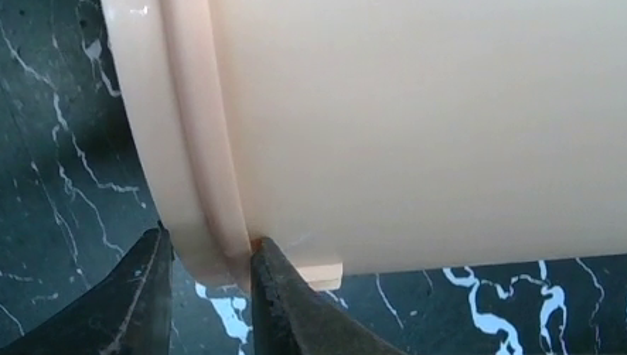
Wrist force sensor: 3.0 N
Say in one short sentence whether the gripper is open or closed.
The gripper is open, with a gap between its fingers.
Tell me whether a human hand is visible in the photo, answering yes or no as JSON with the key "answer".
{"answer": "no"}
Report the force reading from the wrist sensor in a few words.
The reading is 3.0 N
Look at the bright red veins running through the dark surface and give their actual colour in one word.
White
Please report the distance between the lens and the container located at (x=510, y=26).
around 11.4 cm
